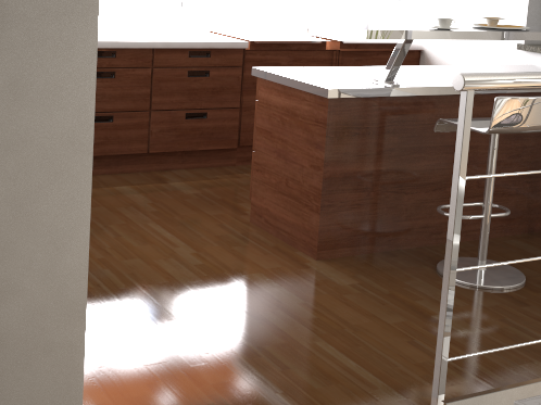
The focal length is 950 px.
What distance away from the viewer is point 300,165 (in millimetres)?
4439

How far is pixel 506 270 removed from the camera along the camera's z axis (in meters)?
4.38

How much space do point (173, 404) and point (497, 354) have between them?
1.24 meters

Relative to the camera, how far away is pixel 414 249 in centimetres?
466

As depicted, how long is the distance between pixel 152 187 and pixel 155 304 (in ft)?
5.76

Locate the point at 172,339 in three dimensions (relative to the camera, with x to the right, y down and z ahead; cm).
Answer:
(-35, 48, 344)

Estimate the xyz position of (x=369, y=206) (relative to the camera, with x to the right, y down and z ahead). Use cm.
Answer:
(46, 2, 447)

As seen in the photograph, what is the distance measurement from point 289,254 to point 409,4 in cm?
286

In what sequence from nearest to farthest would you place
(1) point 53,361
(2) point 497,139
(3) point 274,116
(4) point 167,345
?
(1) point 53,361
(4) point 167,345
(2) point 497,139
(3) point 274,116

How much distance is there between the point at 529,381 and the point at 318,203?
52.0 inches

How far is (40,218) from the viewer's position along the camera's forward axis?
2.29 metres

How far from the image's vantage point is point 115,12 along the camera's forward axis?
5.83 m

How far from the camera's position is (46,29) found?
2.17 m

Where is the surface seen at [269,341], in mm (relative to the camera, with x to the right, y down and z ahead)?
(-4, 490, 3491)

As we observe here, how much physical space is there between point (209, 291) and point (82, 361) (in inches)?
58.5

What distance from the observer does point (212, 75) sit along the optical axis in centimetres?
577

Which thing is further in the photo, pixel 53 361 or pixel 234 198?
pixel 234 198

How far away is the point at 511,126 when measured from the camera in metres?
3.98

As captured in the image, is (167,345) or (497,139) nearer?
(167,345)

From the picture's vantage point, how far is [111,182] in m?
5.44

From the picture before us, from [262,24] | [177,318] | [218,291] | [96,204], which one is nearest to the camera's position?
[177,318]

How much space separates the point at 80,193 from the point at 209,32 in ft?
13.9

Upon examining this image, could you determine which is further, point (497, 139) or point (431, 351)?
point (497, 139)
